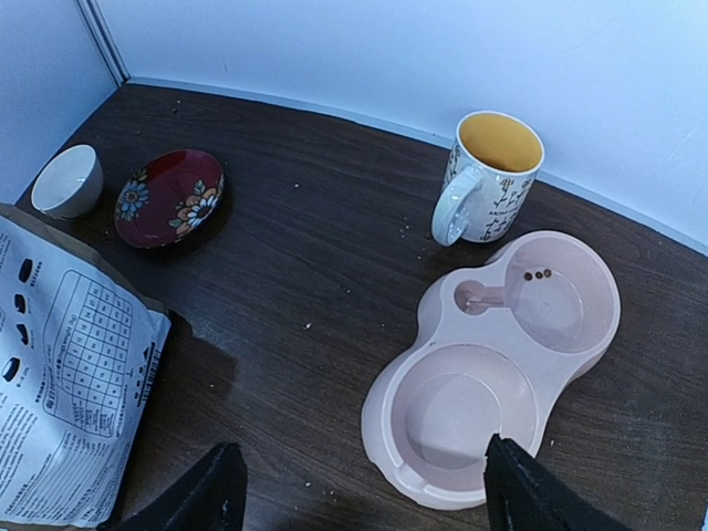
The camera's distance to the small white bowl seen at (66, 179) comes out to 0.430 metres.
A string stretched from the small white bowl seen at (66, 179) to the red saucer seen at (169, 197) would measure 0.194 metres.
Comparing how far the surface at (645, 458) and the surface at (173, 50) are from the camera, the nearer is the surface at (645, 458).
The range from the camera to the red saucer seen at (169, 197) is 0.437 metres.
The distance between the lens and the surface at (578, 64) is 0.330 metres.
